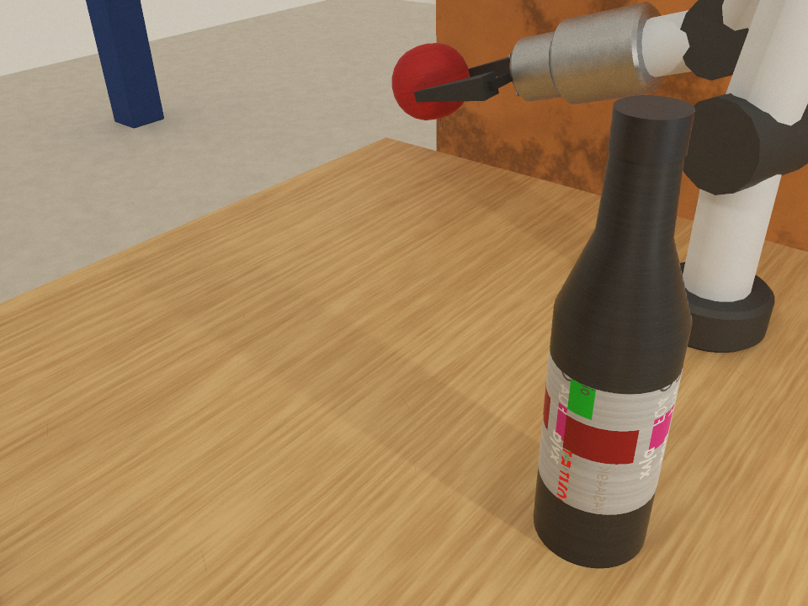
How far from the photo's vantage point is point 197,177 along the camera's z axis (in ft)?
9.622

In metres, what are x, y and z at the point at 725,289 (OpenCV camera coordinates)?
(0.225, -0.010, 0.522)

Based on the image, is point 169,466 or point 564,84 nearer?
point 169,466

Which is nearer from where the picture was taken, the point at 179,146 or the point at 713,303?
the point at 713,303

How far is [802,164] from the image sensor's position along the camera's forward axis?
1.601 feet

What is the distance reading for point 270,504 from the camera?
42.4 centimetres

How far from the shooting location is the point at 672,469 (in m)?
0.440

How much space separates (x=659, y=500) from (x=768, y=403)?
0.407 feet

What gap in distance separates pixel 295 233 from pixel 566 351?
0.431 m

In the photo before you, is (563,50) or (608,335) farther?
(563,50)

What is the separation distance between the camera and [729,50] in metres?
0.560

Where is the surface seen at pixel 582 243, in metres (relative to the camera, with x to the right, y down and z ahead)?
(0.162, -0.054, 0.679)

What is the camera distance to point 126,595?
37.6 centimetres

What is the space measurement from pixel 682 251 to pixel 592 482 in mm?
373

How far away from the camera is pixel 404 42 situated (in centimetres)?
470.9

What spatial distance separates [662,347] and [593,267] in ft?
0.144

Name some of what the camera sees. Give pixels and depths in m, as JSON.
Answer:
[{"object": "bottle", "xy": [617, 348], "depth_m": 0.309}]

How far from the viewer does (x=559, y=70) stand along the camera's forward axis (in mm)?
647
